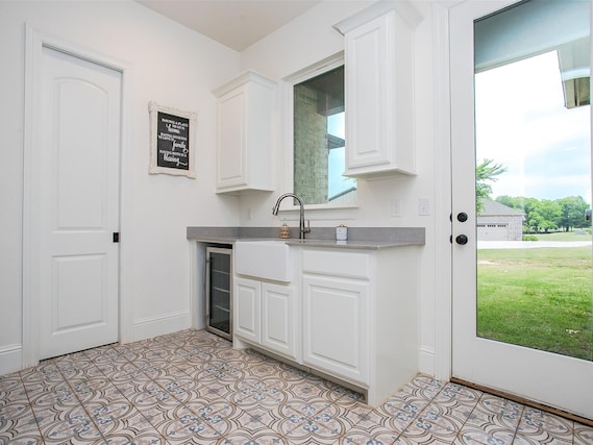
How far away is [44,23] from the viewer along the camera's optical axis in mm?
2269

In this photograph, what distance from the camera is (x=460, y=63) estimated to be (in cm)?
205

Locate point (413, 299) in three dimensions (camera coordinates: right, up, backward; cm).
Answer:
(75, -50, -212)

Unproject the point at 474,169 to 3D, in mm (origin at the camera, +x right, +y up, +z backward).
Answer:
(1081, 323, -1996)

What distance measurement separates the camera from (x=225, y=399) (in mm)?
1789

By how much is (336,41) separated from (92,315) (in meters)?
2.95

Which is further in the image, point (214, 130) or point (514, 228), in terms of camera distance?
point (214, 130)

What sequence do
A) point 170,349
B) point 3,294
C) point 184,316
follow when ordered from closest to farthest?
1. point 3,294
2. point 170,349
3. point 184,316

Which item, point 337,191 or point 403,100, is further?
point 337,191

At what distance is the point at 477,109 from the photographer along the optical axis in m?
2.00

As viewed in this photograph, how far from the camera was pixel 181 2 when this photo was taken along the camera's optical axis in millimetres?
2760

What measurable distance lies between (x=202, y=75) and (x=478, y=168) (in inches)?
104

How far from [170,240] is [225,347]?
109 cm

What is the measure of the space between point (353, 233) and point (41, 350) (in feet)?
7.87

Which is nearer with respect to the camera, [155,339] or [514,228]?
[514,228]

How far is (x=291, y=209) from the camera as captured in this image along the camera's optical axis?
3011 mm

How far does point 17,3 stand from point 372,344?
3.14m

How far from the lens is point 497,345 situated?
1905 mm

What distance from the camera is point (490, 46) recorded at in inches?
77.5

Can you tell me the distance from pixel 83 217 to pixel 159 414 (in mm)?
1624

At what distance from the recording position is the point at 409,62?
2.18 metres

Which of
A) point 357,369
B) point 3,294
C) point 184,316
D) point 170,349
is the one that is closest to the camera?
point 357,369

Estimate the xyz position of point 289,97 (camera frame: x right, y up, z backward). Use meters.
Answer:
(-0.07, 1.20, -3.13)
